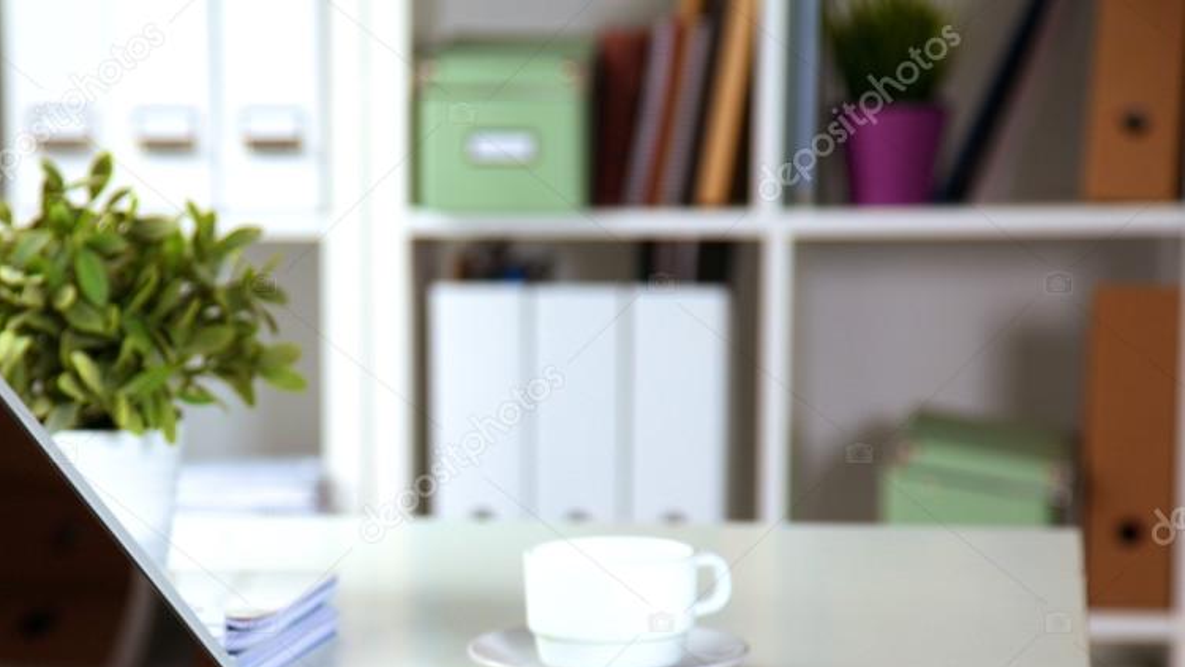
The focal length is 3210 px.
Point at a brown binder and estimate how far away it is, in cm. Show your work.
Location: (1132, 446)
Endpoints: (1128, 604), (1135, 285)
Size in the image = √((1135 − 1128)² + (604 − 285)²) = 319 px
True size ≈ 26.6 cm
Distance = focal length × true size / size in the image = 3210 × 26.6 / 319 = 267.7 cm
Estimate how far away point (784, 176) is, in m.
2.69
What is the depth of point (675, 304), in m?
2.67
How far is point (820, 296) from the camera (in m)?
2.95
